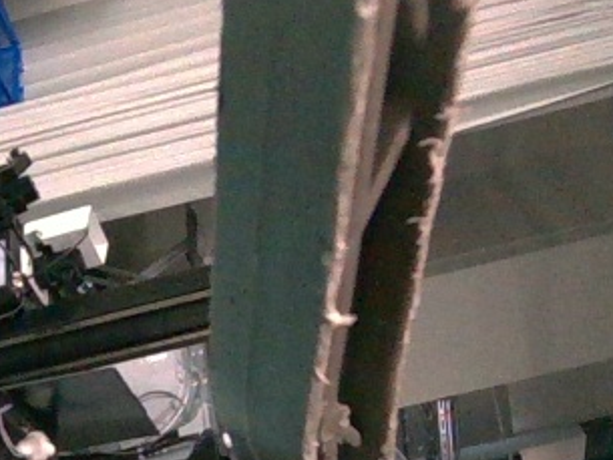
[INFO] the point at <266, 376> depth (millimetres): 68
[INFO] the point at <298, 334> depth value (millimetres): 65
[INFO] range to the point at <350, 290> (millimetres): 66
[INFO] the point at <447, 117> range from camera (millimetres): 65
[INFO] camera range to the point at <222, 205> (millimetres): 67
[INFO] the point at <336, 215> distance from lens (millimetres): 62
